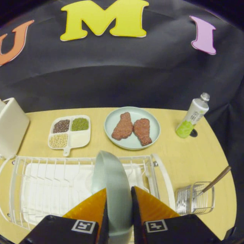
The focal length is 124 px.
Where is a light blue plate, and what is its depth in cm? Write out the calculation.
Position in the image: (110, 122)
Endpoints: (104, 128), (160, 128)
Size in pixels = 160 - 104 = 56 px
Real size ≈ 21.5 cm
Depth = focal length × real size / size in pixels = 124 × 21.5 / 56 = 47.6 cm
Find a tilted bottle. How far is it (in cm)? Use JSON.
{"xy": [192, 116], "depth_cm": 35.9}
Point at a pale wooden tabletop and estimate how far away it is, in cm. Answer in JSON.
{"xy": [179, 160], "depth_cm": 40.3}
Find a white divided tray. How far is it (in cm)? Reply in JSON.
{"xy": [69, 131], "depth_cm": 43.1}
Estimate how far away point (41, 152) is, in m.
0.37
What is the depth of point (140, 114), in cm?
52.0
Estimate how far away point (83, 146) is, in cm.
40.6
